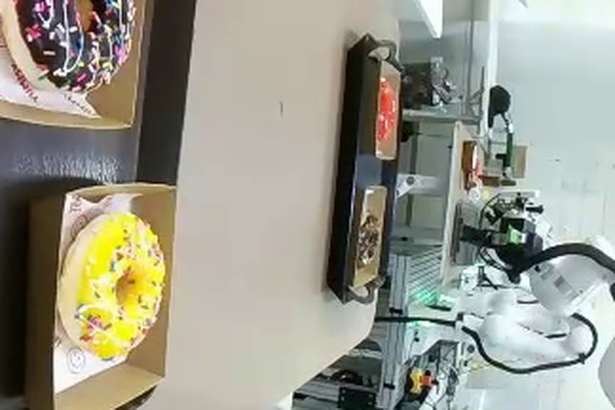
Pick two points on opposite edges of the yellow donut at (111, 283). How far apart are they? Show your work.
Physical size ~ 9.0 cm
Edges: (105, 358), (117, 216)
Apparent size = sqrt((117 - 105)**2 + (358 - 216)**2) = 143 px
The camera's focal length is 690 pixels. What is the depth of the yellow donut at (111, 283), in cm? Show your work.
Distance = focal length * physical size / apparent size = 690 * 9.0 / 143 = 43.4 cm
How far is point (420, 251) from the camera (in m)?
2.76
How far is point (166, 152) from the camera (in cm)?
48.8
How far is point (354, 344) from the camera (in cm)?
111.6
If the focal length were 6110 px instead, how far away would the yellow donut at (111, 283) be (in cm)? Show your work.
Distance = focal length * physical size / apparent size = 6110 * 9.0 / 143 = 384.5 cm
